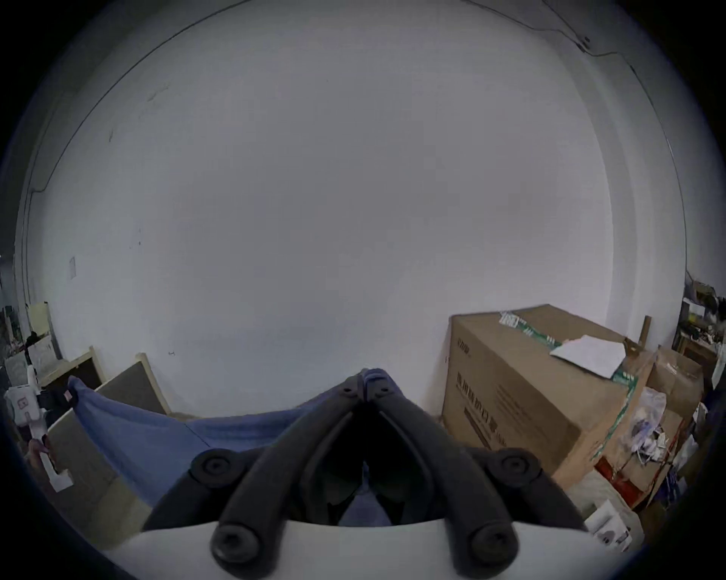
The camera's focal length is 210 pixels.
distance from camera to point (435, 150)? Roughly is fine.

0.63 meters

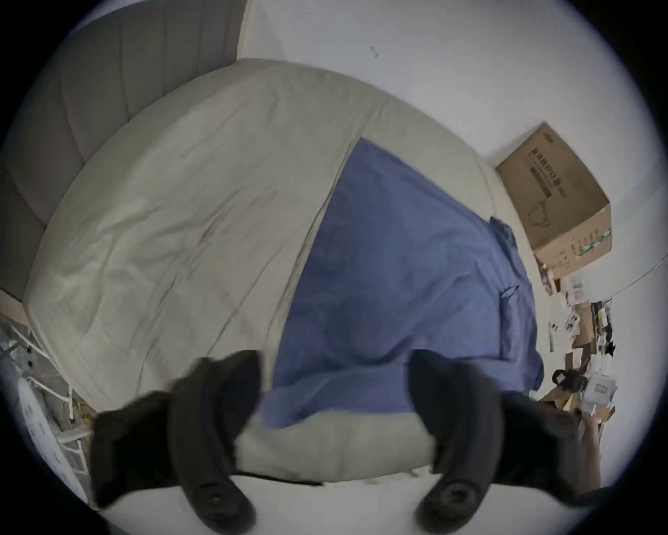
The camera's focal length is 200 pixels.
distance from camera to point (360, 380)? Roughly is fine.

0.19 meters

